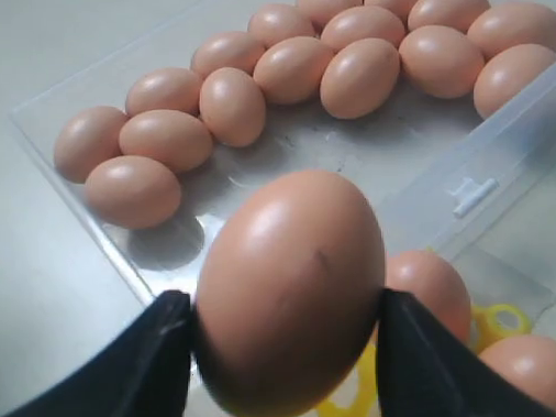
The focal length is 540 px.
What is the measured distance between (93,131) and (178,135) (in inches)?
2.18

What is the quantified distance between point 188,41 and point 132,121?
92mm

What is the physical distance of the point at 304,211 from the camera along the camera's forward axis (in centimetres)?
10.5

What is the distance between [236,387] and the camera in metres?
0.10

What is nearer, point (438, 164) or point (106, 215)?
point (438, 164)

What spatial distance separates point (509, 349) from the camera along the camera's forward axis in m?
0.19

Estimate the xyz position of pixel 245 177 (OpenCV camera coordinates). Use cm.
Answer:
(-2.1, -2.0, 34.9)

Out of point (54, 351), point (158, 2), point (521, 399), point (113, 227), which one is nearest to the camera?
point (521, 399)

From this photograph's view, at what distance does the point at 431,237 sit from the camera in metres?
0.27

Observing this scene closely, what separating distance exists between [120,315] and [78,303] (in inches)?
1.14

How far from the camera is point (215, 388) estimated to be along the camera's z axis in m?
0.11

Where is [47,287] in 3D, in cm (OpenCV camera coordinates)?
(-13.7, 4.7, 33.1)

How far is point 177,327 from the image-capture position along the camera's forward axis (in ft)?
0.34

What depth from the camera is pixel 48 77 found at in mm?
471

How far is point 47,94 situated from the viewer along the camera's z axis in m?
0.35

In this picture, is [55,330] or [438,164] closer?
[438,164]

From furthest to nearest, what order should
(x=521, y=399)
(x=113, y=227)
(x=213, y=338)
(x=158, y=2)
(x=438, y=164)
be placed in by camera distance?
(x=158, y=2) → (x=113, y=227) → (x=438, y=164) → (x=213, y=338) → (x=521, y=399)

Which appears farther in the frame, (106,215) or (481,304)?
(106,215)

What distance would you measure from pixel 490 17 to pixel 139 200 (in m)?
0.24

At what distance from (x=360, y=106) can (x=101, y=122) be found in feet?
0.54

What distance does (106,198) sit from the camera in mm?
307

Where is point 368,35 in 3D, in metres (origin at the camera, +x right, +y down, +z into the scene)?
(0.060, -0.114, 0.354)

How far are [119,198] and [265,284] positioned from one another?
0.725 feet
